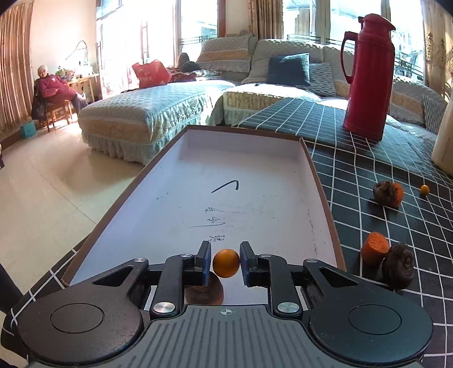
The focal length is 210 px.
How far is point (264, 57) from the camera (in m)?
1.75
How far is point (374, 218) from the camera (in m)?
0.24
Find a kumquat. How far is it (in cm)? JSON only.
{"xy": [226, 262], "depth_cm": 12.1}
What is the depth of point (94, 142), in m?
1.40
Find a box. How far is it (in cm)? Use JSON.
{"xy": [269, 188], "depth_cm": 28.0}
